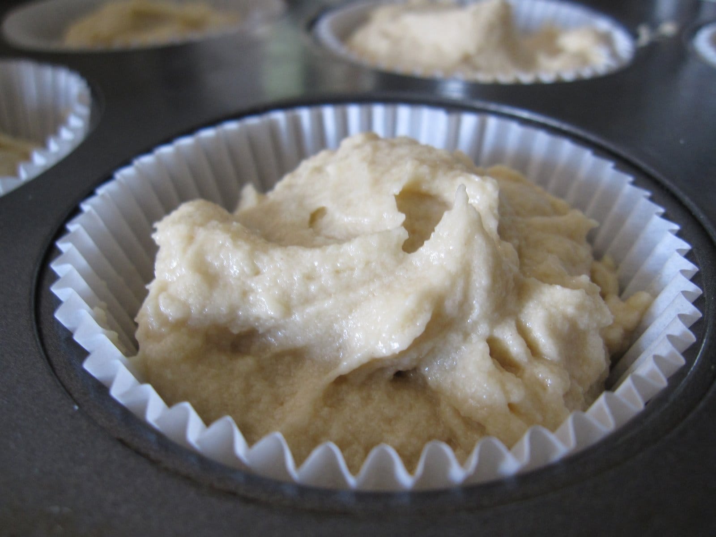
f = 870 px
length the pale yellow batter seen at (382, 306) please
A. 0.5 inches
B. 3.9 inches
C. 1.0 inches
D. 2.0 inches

D.

